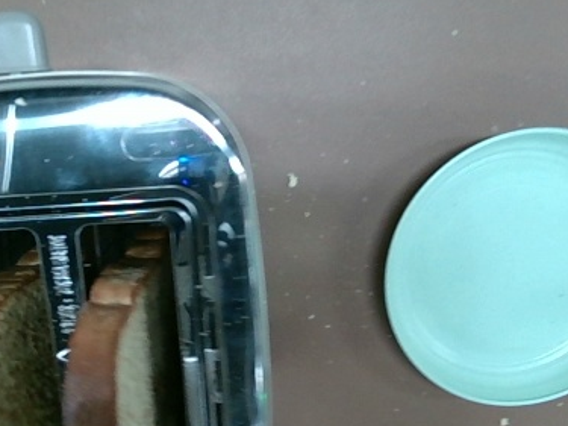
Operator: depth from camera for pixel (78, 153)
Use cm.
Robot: Roughly 21.1 centimeters
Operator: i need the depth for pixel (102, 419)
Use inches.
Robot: Roughly 7.5 inches
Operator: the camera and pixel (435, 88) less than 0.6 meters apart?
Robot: Yep
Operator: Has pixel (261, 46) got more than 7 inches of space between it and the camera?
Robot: Yep
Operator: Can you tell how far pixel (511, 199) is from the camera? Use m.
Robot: Roughly 0.422 meters
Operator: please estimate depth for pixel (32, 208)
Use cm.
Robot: Roughly 21.2 centimeters
